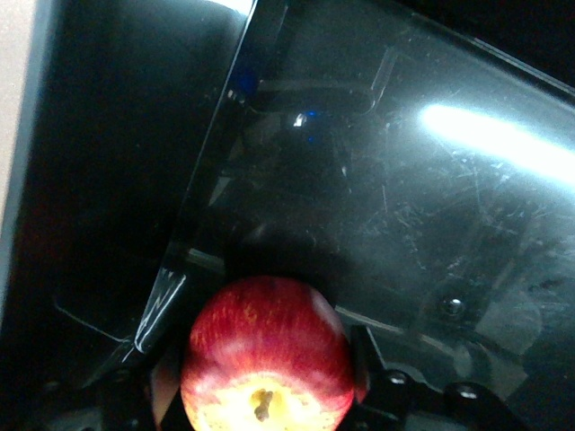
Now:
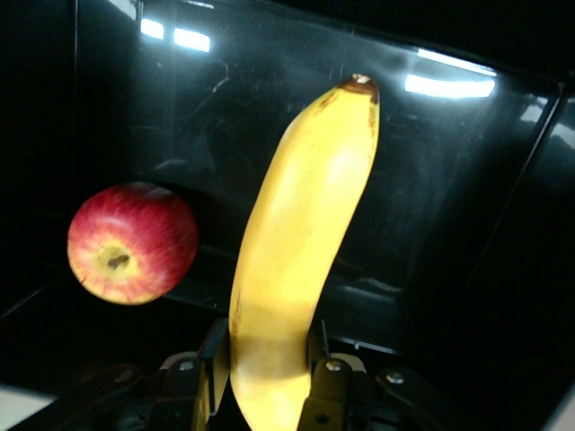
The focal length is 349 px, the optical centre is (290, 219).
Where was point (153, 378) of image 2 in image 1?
on the gripper
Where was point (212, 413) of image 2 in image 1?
on the gripper
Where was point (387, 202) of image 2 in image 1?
out of view
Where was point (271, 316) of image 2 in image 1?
out of view
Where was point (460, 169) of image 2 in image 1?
out of view
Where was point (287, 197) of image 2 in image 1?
out of view
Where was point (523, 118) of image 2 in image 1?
out of view
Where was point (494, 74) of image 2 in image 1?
out of view
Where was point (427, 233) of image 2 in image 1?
out of view
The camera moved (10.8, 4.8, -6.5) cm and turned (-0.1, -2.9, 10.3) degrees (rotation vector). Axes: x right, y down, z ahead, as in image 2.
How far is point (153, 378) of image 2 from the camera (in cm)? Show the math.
Same point in image 1: it moves with the camera, so can't triangulate
Depth ≈ 11.9 cm
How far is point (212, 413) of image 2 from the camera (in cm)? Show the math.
Same point in image 1: it moves with the camera, so can't triangulate
Depth ≈ 12.8 cm
